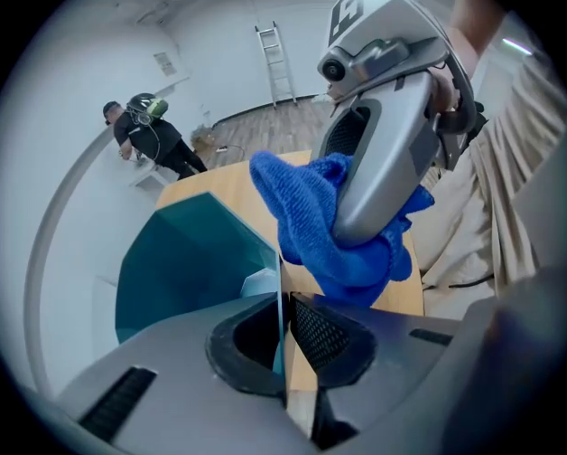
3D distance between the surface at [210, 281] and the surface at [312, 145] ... 83.2 in
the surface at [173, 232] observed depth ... 5.6 in
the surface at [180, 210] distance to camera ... 5.0 in
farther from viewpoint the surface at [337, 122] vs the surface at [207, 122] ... the surface at [207, 122]
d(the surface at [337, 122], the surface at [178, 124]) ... 133.9 in
